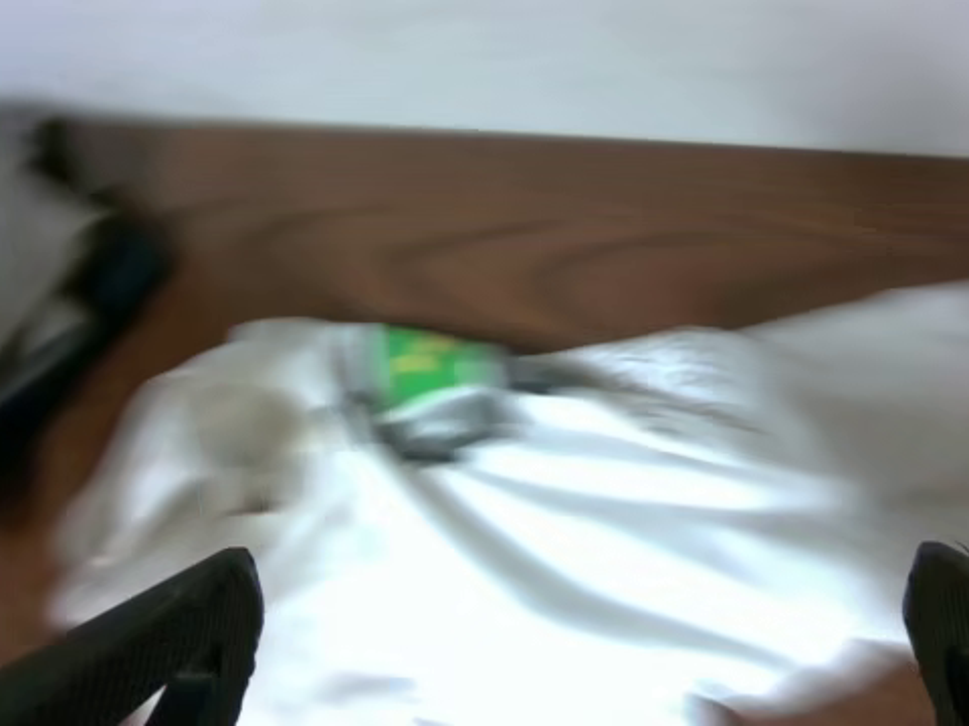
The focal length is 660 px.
* **fingers to the white cloth at (x=653, y=555) forward along the gripper's pointing direction:** 15.6 cm
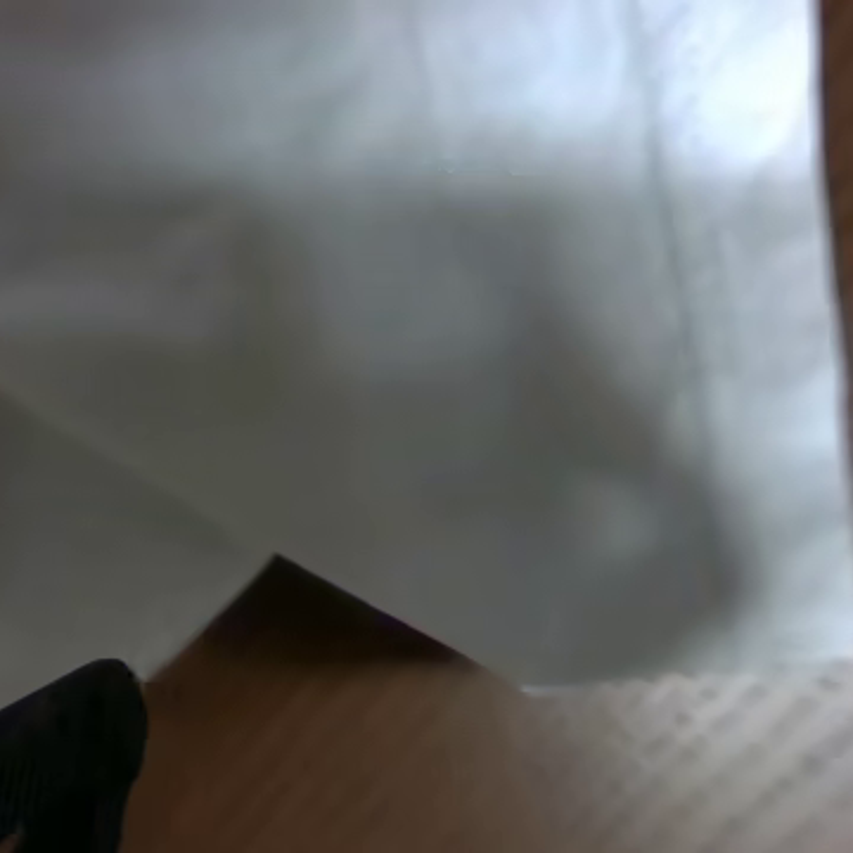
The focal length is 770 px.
* **fingers to the white cloth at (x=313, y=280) forward along the gripper's pointing direction:** 4.4 cm
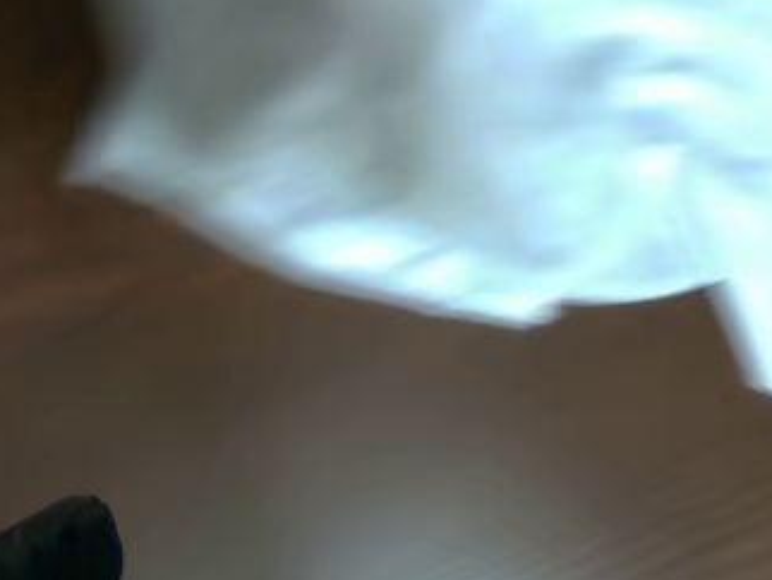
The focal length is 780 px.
* **fingers to the white cloth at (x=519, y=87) forward along the gripper's pointing direction:** 21.8 cm
